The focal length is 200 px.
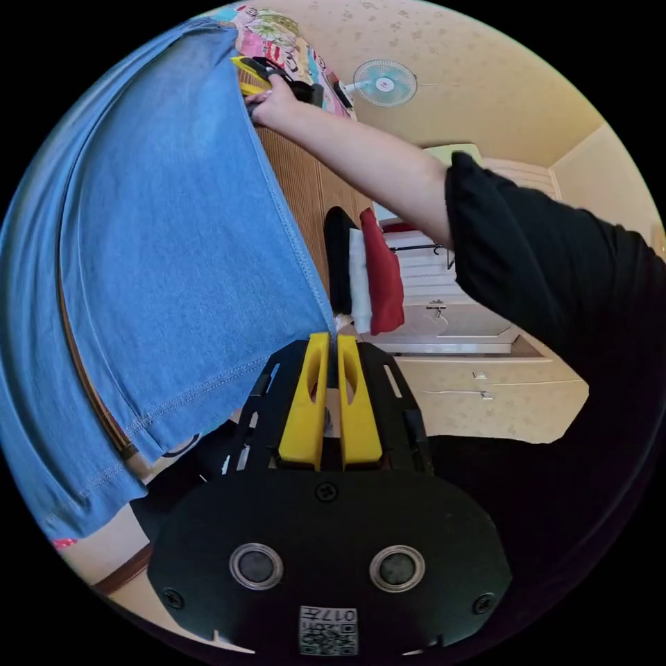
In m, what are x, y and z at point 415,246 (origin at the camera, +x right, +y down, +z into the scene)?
(0.953, -1.120, 2.107)

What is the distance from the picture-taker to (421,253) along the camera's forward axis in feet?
7.084

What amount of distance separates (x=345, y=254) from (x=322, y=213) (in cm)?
13.5

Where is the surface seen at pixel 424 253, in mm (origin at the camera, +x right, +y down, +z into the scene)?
(1086, -1060, 2149)

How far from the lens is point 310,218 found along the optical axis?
42.6 centimetres

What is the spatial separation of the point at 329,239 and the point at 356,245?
0.081m

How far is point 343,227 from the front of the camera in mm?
504

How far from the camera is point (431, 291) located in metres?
2.322

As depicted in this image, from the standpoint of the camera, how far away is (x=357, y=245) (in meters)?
0.526

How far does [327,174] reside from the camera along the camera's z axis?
1.623 feet

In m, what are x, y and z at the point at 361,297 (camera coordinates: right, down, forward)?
(0.072, -0.120, 0.557)

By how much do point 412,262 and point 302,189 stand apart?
222.1 cm

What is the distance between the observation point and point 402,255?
2239mm

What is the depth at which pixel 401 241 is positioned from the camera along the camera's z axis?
217.2cm

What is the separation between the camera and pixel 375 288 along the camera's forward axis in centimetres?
56.3
